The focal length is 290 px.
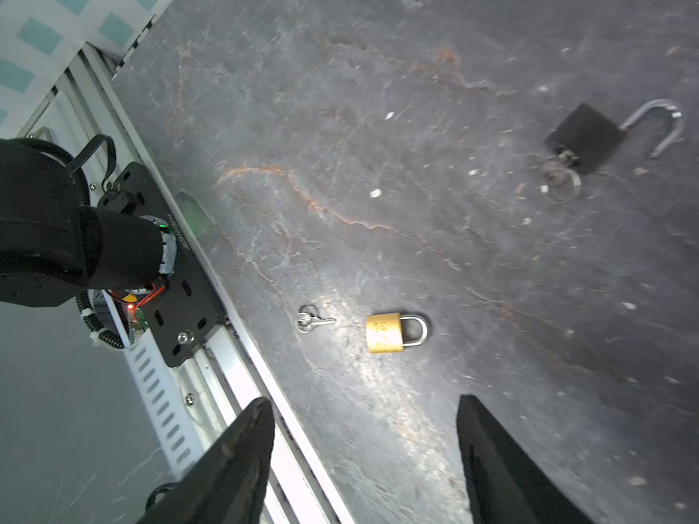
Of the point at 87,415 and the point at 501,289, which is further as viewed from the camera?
the point at 87,415

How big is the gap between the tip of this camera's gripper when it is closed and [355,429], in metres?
0.138

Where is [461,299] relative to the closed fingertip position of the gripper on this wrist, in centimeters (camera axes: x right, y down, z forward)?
(7.2, -2.3, 10.2)

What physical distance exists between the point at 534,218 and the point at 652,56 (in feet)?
0.382

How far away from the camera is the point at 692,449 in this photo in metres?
0.149

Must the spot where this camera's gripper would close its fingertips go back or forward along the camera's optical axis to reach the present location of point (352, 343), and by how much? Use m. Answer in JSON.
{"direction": "forward", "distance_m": 0.127}

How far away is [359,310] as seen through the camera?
22.4 centimetres

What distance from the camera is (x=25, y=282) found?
18.4 centimetres

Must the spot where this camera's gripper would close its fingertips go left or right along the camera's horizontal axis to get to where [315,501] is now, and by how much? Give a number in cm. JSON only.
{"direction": "left", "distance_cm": 2.9}

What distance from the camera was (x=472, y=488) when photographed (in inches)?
3.21

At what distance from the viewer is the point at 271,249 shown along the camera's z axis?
25.8 cm

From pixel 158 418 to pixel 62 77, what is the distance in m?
0.429

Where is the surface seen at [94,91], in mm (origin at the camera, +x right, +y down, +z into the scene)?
(-311, -196, 371)

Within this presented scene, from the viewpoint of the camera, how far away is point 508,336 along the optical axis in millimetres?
185

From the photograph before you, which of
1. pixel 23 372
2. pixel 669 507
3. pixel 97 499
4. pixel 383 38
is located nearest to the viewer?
pixel 669 507

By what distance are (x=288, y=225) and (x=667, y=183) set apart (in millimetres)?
258

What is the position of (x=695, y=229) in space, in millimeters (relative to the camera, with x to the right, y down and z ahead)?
(197, -17, 155)

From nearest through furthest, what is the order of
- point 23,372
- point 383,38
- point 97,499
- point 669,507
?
1. point 669,507
2. point 383,38
3. point 97,499
4. point 23,372

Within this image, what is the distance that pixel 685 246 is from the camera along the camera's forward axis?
0.511ft

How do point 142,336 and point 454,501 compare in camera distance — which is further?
point 142,336

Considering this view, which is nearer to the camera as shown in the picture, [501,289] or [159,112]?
[501,289]

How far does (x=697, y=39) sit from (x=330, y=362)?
306 millimetres

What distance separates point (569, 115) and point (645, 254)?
0.298 ft

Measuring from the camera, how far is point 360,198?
232 mm

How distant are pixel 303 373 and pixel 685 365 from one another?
0.237m

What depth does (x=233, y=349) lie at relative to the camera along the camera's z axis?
0.862 ft

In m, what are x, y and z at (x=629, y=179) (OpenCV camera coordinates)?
(0.172, -0.047, 0.168)
